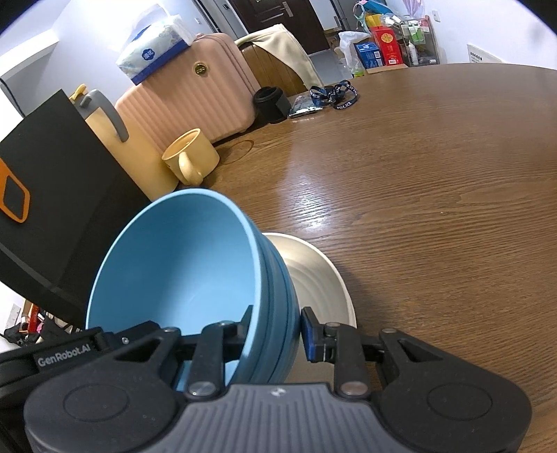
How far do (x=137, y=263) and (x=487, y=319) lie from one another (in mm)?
284

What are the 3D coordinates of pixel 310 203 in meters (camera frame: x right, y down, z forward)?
(0.038, -0.060, 0.320)

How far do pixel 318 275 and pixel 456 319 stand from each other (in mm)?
127

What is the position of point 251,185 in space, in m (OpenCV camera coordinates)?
(-0.046, -0.103, 0.399)

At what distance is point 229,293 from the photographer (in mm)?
181

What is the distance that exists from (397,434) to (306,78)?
81.0 cm

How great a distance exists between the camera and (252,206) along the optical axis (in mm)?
365

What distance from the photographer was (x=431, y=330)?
0.584 ft

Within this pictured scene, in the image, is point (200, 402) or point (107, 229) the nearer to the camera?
point (200, 402)

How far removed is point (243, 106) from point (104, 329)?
488mm

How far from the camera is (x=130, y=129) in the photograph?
1.329ft

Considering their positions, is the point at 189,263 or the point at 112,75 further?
the point at 112,75

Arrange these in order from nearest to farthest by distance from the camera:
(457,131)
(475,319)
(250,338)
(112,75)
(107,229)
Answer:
(250,338), (475,319), (457,131), (107,229), (112,75)

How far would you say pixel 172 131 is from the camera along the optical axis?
20.57 inches

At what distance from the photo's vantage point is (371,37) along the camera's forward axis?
1.47 m

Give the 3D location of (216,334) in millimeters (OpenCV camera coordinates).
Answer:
(-23, 30, 88)

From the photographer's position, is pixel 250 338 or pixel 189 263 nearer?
pixel 250 338

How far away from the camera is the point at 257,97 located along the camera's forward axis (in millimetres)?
487

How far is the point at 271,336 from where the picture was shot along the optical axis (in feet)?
0.33

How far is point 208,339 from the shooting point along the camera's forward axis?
83 millimetres

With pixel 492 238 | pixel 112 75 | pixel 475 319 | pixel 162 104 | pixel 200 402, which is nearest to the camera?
pixel 200 402

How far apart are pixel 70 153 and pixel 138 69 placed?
0.751ft

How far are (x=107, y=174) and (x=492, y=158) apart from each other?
0.59 metres
